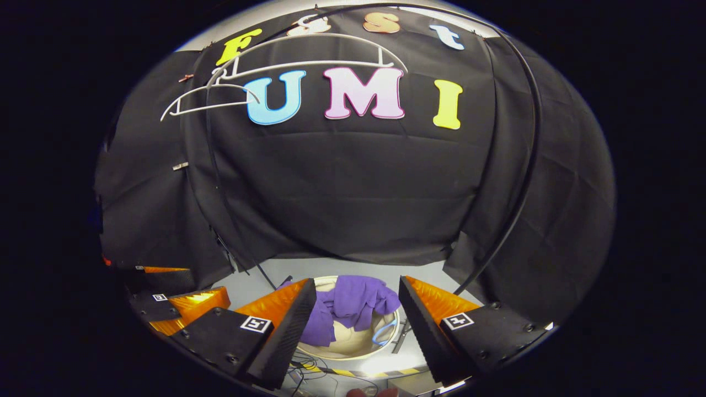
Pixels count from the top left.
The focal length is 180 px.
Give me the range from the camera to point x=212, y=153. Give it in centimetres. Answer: ~46.1 centimetres
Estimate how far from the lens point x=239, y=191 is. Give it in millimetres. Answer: ~843 millimetres
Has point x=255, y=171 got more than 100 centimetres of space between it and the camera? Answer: No
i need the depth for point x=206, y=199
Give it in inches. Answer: ~30.4 inches
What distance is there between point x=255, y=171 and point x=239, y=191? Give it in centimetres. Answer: ~18.2 centimetres
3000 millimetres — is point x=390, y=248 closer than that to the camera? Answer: Yes
